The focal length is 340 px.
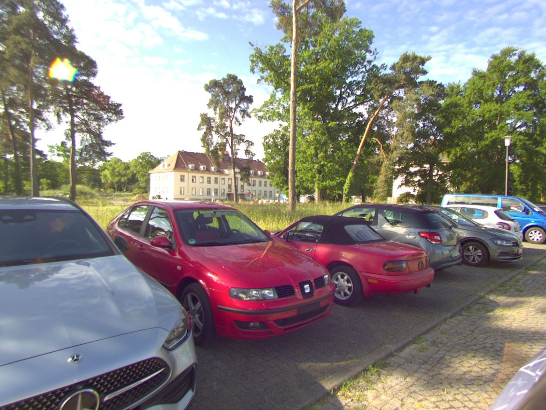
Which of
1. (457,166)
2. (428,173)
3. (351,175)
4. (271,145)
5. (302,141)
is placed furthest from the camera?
(271,145)

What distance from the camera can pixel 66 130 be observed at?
37.6m

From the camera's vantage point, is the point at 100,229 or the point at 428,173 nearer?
the point at 100,229

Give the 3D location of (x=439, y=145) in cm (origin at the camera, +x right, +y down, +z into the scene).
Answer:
(2734, -950, 5704)

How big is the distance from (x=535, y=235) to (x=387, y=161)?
29894 millimetres

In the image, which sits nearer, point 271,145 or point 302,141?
point 302,141

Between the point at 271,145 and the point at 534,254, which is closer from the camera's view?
the point at 534,254

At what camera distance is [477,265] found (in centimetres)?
857

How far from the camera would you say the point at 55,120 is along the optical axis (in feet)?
121

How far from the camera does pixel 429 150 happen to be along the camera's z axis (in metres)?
49.8

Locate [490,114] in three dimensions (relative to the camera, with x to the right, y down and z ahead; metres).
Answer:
(36.90, -14.74, 59.08)

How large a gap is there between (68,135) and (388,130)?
39.9 meters

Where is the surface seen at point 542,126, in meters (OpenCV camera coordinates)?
(46.21, -13.01, 60.14)

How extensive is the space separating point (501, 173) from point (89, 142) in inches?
2386

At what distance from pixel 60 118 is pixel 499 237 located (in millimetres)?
41753

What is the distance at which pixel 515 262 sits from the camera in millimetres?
9205

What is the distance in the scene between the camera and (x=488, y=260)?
8.65 metres

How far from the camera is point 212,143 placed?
56.4 m

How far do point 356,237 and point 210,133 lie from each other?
5367cm

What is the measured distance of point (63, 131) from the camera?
37405 mm

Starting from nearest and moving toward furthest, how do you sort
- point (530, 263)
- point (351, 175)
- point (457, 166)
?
point (530, 263), point (351, 175), point (457, 166)

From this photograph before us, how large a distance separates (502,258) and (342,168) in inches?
1562

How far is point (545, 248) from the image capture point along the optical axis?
40.0 ft
